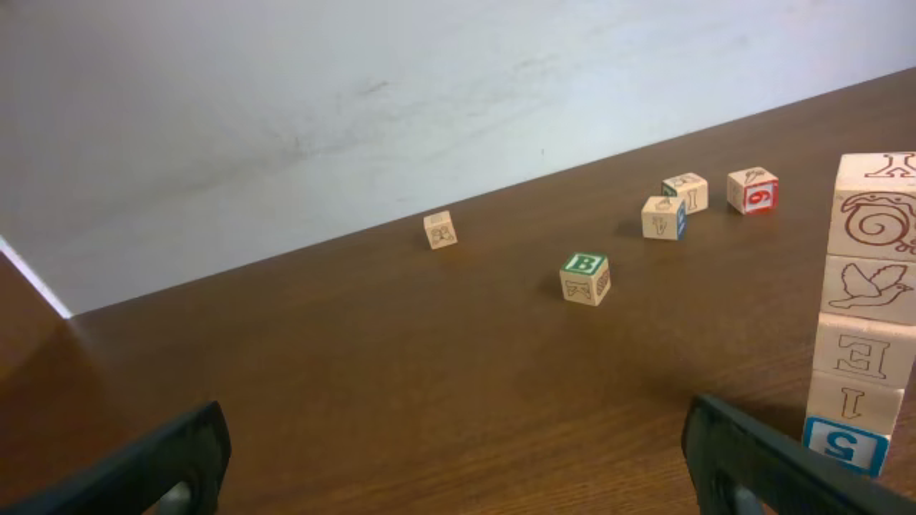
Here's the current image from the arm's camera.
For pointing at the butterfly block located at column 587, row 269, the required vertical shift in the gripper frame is down.
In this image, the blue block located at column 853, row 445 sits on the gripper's right.
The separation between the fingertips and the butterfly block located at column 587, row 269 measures 29.7 cm.
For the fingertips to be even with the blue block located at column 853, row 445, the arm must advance 8.6 cm.
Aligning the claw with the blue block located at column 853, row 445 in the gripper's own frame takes 18.7 cm to the right and 10.3 cm down.
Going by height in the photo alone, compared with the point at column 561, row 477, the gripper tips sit higher.
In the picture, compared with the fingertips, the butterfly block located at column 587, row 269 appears higher.
